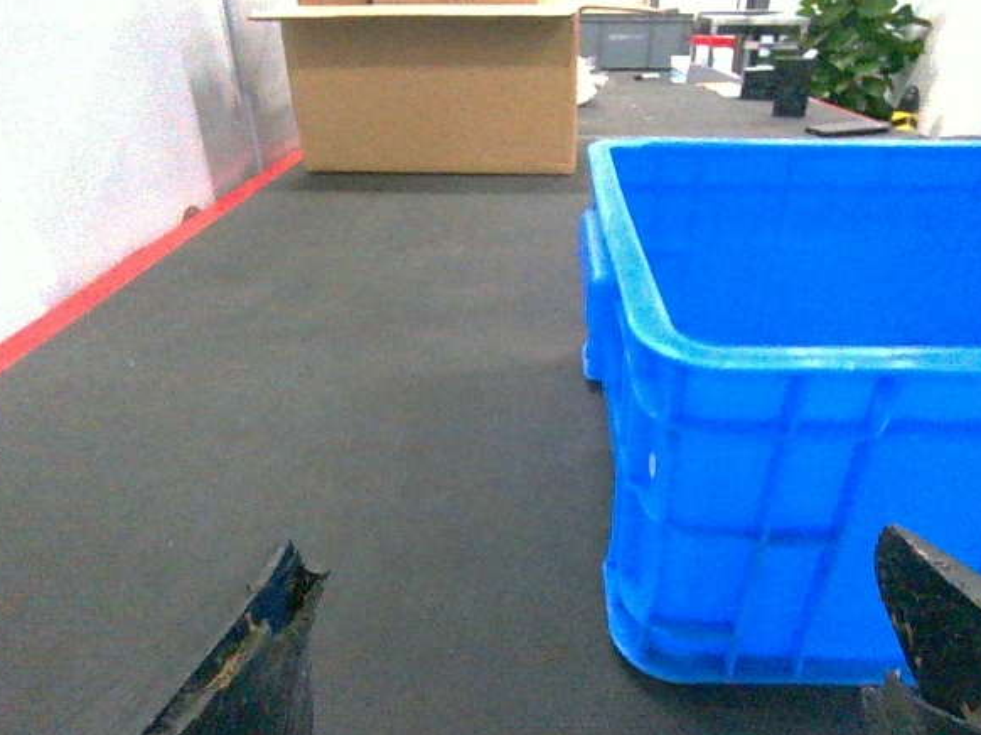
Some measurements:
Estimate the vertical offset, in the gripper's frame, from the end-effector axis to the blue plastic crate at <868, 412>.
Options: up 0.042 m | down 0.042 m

down 0.042 m

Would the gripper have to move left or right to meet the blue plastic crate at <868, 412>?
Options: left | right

right

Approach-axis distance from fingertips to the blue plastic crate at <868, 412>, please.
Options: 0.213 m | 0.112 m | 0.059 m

0.112 m

